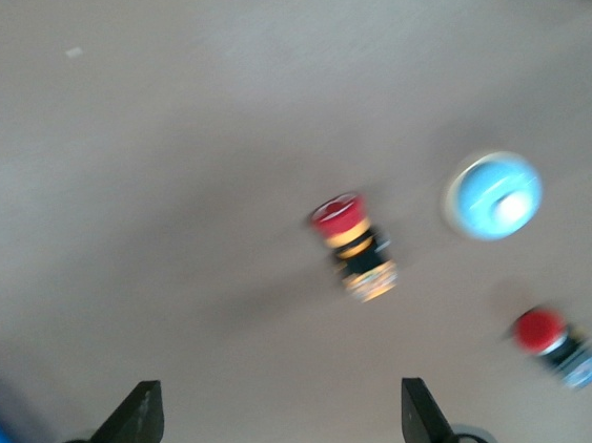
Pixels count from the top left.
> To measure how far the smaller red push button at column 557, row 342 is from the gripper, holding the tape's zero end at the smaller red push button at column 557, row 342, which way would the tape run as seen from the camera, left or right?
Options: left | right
left
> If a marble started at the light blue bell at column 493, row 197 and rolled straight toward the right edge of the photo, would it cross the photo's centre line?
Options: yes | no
no
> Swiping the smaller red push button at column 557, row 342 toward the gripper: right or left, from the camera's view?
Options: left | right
left
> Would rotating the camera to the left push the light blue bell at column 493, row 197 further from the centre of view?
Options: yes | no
yes
